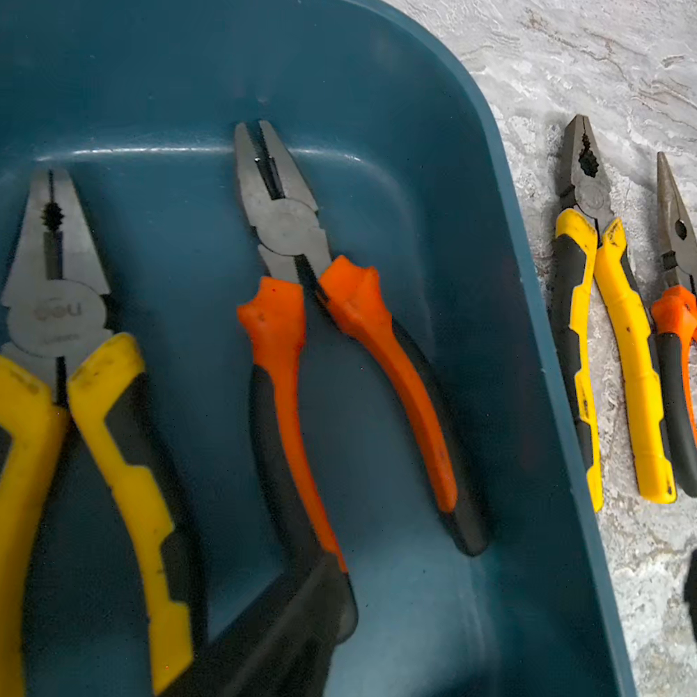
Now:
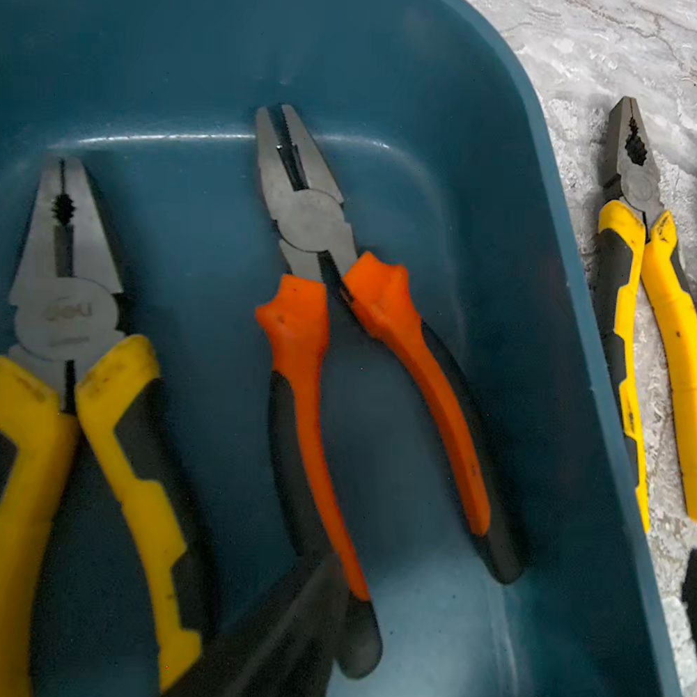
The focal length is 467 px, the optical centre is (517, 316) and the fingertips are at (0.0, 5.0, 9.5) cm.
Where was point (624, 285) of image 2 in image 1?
[579, 285]
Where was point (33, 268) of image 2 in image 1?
[24, 271]
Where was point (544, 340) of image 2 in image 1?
[503, 332]
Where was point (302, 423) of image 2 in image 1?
[282, 411]
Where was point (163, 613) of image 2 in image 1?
[153, 587]
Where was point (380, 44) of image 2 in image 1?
[351, 67]
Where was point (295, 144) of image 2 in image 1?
[272, 157]
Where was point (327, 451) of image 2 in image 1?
[305, 438]
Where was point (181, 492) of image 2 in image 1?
[168, 477]
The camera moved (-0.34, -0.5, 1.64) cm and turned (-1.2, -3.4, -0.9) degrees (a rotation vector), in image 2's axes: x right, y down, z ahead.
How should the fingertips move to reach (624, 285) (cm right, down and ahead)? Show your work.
In image 1: (579, 285)
Lens distortion: small
Corrected for the turn = (579, 285) rotated by (1.2, 3.4, 0.9) degrees = (608, 276)
Shift in x = 608 - 624 = -16 px
Pixels from centre = 608 - 517 = 91 px
Depth = (focal length · move right - pixels from centre · move ahead) / shift = (467 · (-0.34) - 91 · 1.64) / (-16) = (-158.78 - 149.24) / (-16) = -308.02 / (-16) = 19.3 cm
Right of the camera = (x - centre x) · depth / focal length = (624 - 517) · 19.3 / 467 = 4.4 cm
Down from the camera = (y - centre y) · depth / focal length = (285 - 316) · 19.3 / 467 = -1.3 cm
Offset = (right, down, depth) - fingertips = (4.4, -1.3, 19.3) - (0.0, 5.0, 9.5) = (4.4, -6.3, 9.8) cm
Between the fingers? no
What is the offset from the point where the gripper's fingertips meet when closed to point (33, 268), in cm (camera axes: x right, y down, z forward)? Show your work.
In image 1: (24, 271)
Lens distortion: small
Corrected for the turn = (24, 271) rotated by (1.2, 3.4, 0.9) degrees = (79, 257)
Shift in x = 79 - 33 = 46 px
Pixels from centre = 79 - 517 = -438 px
Depth = (focal length · move right - pixels from centre · move ahead) / shift = (467 · (-0.34) - (-438) · 1.64) / 46 = (-158.78 - (-718.32)) / 46 = 559.54 / 46 = 12.2 cm
Right of the camera ≈ -12.7 cm
Down from the camera ≈ -1.1 cm
Offset = (right, down, depth) - fingertips = (-12.7, -1.1, 12.2) - (0.0, 5.0, 9.5) = (-12.7, -6.1, 2.7) cm
Between the fingers? no
